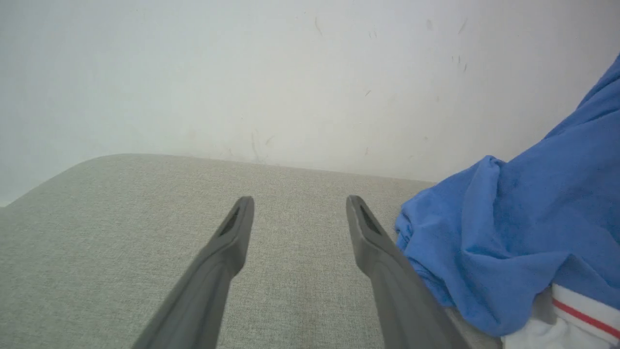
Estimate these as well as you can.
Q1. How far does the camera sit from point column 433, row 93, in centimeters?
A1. It's about 49 cm away.

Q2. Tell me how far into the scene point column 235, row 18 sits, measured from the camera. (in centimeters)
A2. Maybe 43 cm.

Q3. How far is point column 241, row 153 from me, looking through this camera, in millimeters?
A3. Around 562 mm.

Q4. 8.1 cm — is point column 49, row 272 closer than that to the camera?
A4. nope

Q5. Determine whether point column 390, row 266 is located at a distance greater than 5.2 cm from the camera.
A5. yep

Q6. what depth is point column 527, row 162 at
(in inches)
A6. Close to 9 in.

